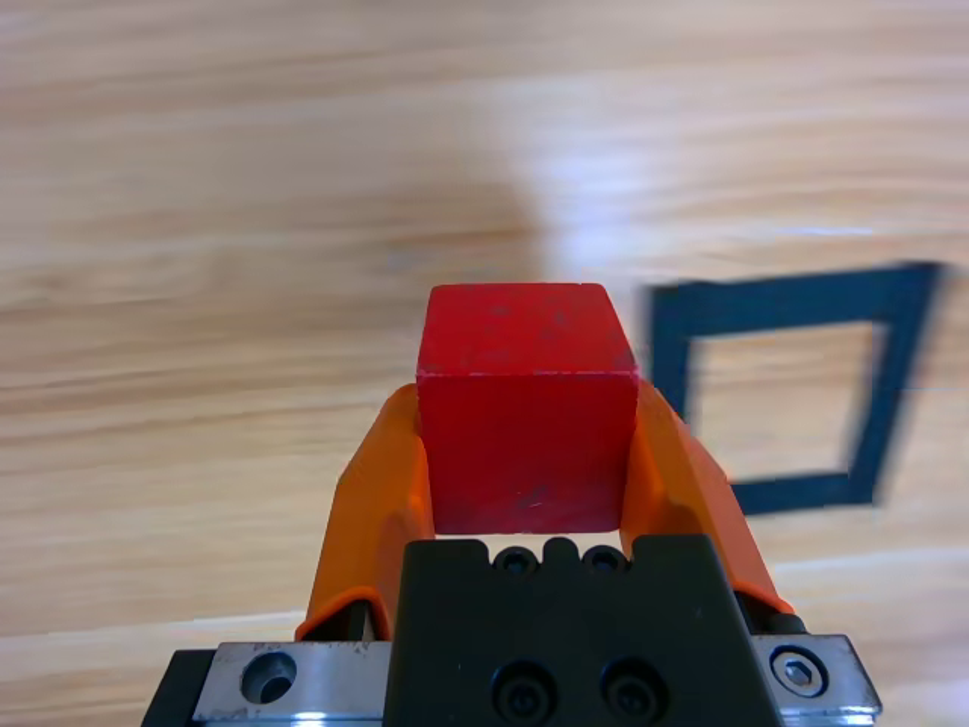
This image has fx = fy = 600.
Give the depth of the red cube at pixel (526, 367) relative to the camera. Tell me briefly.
Looking through the camera, the red cube at pixel (526, 367) is about 0.110 meters away.
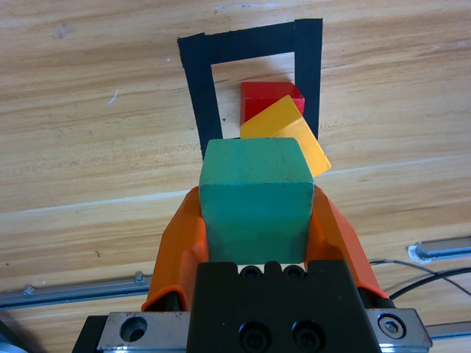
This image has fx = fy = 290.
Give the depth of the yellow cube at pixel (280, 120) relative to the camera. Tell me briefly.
Looking through the camera, the yellow cube at pixel (280, 120) is about 0.164 meters away.
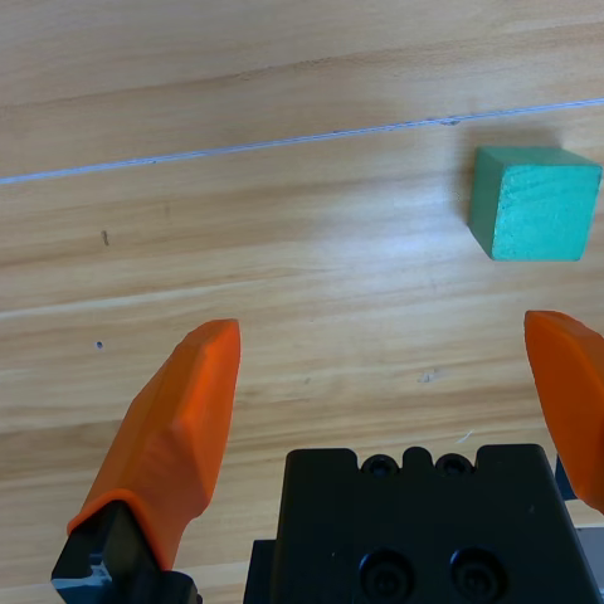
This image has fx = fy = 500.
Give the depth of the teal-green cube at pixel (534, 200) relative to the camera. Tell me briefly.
Looking through the camera, the teal-green cube at pixel (534, 200) is about 0.197 meters away.
